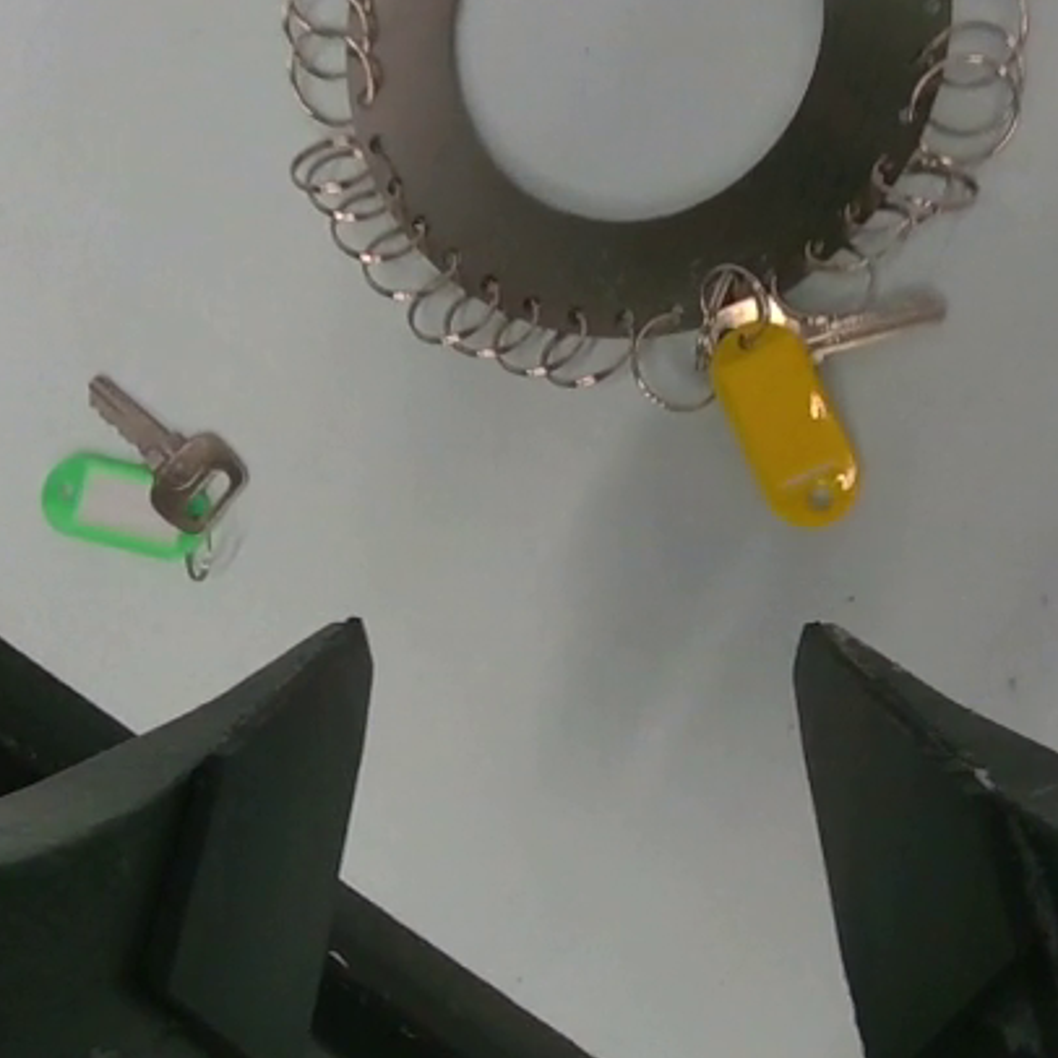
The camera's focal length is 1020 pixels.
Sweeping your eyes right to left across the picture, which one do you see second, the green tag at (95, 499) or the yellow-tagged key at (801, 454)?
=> the green tag
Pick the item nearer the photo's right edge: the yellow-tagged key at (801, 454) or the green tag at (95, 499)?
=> the yellow-tagged key
